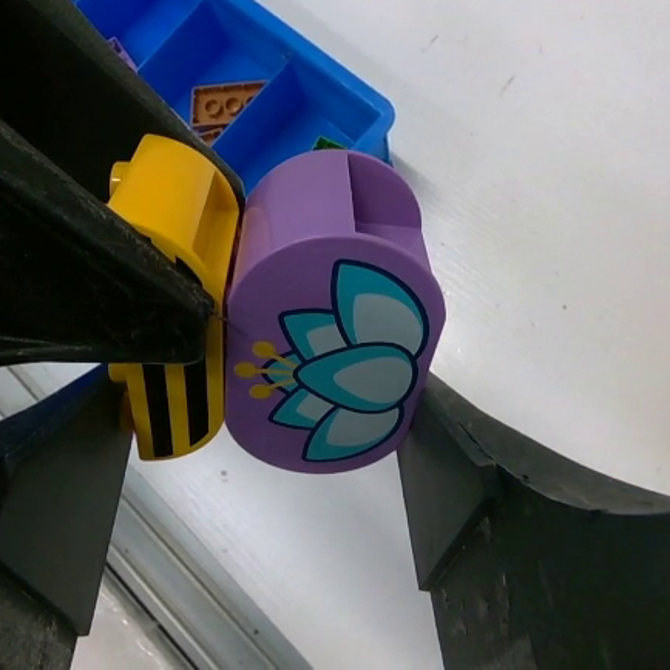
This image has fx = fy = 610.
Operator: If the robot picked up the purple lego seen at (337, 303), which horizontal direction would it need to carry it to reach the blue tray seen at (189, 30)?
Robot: Left
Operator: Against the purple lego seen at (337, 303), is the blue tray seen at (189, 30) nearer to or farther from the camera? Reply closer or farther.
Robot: Farther
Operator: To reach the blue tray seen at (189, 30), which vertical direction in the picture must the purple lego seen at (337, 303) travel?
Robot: Up
